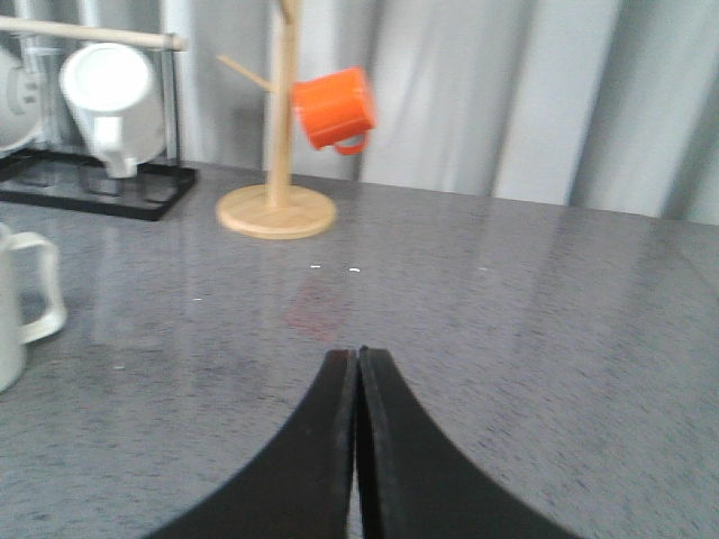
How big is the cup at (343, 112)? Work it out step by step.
Real size ≈ 7.6 cm
Opposite edges: (302, 124), (373, 104)
Apparent size = sqrt((373 - 302)^2 + (124 - 104)^2) = 74 px
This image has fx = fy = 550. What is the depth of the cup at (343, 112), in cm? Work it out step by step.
Depth = focal length * real size / apparent size = 550 * 7.6 / 74 = 56.5 cm
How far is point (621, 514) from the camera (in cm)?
31.7
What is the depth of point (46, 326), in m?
0.39
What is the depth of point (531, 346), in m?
0.45
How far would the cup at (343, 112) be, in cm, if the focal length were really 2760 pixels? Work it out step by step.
Depth = focal length * real size / apparent size = 2760 * 7.6 / 74 = 283.5 cm
